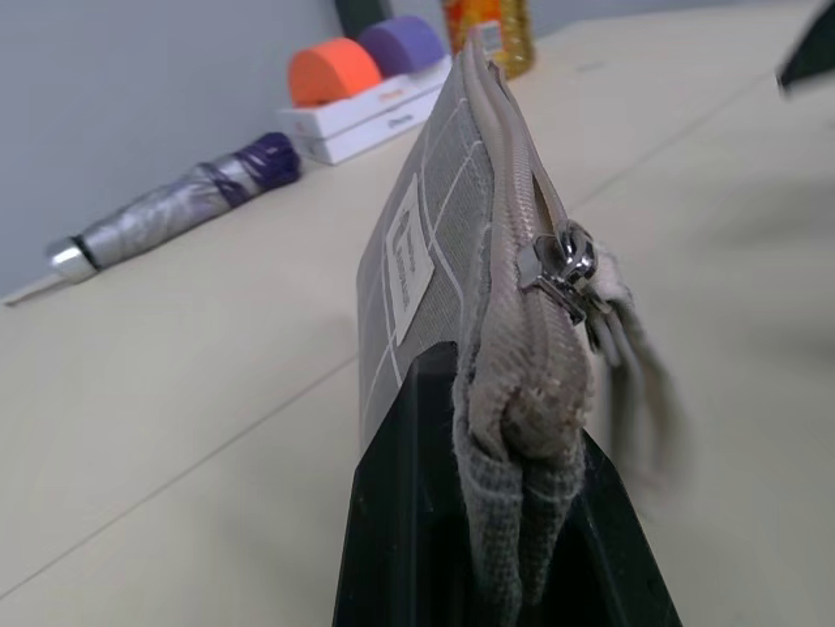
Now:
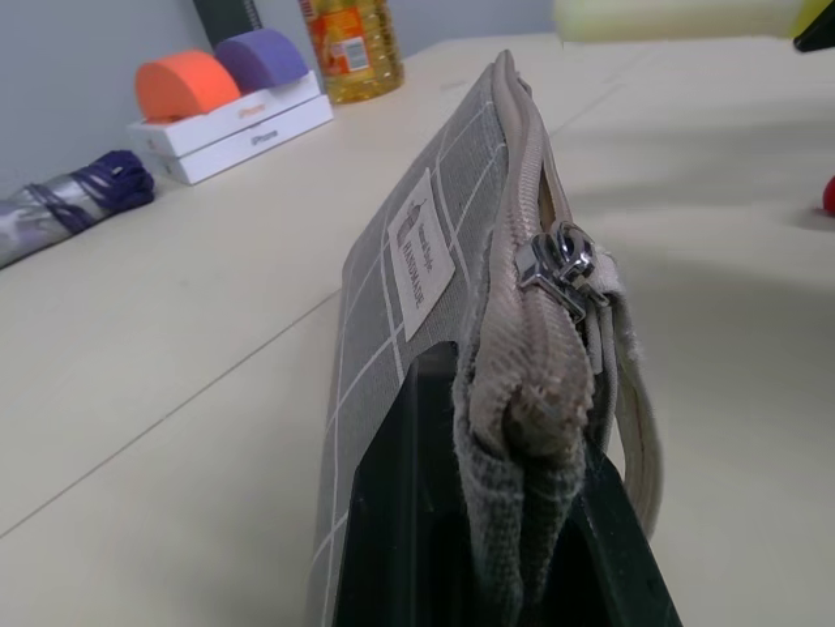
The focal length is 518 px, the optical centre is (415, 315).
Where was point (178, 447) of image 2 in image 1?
[349, 392]
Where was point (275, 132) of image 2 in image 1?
[410, 116]
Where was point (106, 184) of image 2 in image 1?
[262, 163]
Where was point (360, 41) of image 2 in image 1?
[496, 24]
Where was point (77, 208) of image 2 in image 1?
[238, 184]
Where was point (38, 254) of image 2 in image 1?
[204, 224]
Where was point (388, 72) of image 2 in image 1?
[520, 55]
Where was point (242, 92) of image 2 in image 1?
[383, 77]
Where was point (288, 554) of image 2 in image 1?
hidden
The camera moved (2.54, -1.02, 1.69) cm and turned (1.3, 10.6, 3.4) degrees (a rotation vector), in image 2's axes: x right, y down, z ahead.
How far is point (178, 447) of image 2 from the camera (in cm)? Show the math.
Same point in image 1: (349, 392)
Lens distortion: small
Without the rotation = (349, 392) rotated by (-1.3, -10.6, -3.4) degrees = (253, 414)
Shift in x = 253 - 178 = 75 px
Pixels from centre = 253 - 415 = -162 px
Depth = (focal length * move right - pixels from centre * move ahead) / shift = (518 * 2.54 - (-162) * 1.69) / 75 = (1315.72 - (-273.78)) / 75 = 1589.5 / 75 = 21.2 cm
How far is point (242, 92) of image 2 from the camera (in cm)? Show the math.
Same point in image 1: (383, 77)
Lens distortion: small
Without the rotation = (383, 77) rotated by (-1.3, -10.6, -3.4) degrees = (271, 89)
Shift in x = 271 - 242 = 29 px
Pixels from centre = 271 - 415 = -144 px
Depth = (focal length * move right - pixels from centre * move ahead) / shift = (518 * 2.54 - (-144) * 1.69) / 29 = (1315.72 - (-243.36)) / 29 = 1559.08 / 29 = 53.8 cm
